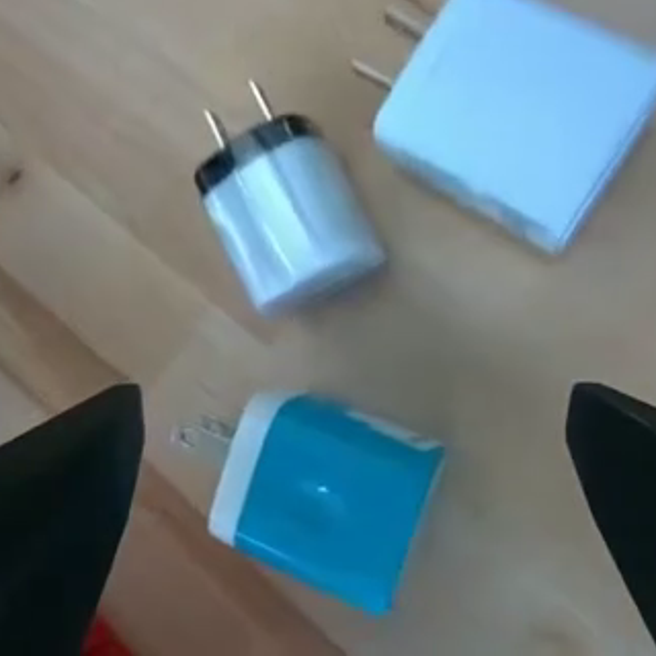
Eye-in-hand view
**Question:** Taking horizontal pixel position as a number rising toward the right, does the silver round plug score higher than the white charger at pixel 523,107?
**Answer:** No

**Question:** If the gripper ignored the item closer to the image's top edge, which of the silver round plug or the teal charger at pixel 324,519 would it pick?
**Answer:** The teal charger

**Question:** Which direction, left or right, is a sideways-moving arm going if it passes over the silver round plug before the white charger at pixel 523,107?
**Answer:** Right

